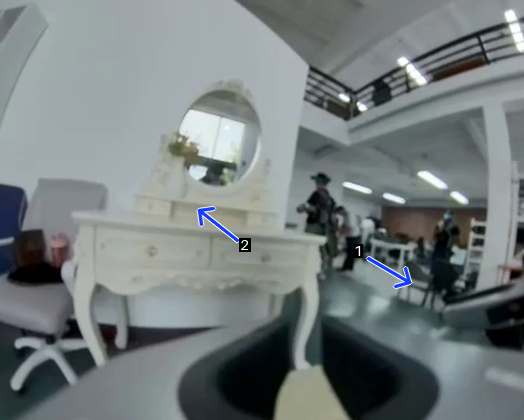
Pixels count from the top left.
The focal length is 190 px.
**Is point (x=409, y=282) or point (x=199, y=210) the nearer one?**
Closer: point (x=199, y=210)

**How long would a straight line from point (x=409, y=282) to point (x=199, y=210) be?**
Around 2.85 m.

